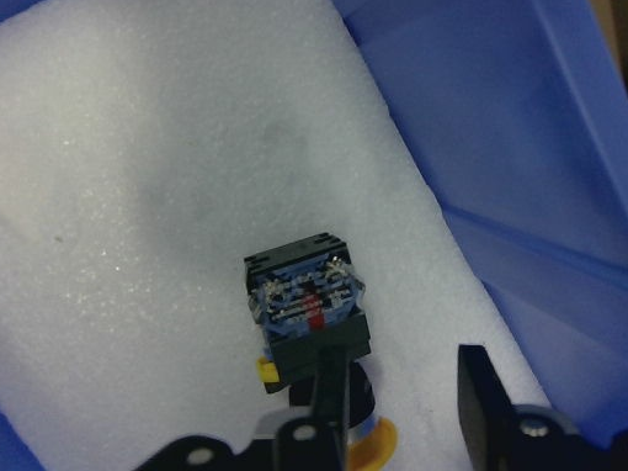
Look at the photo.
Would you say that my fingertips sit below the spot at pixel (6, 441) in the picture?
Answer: no
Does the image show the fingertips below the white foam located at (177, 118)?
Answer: yes
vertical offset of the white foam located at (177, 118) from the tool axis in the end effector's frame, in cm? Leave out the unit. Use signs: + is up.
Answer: 7.3
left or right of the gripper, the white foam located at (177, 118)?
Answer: left
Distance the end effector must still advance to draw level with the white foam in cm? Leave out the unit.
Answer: 4.9
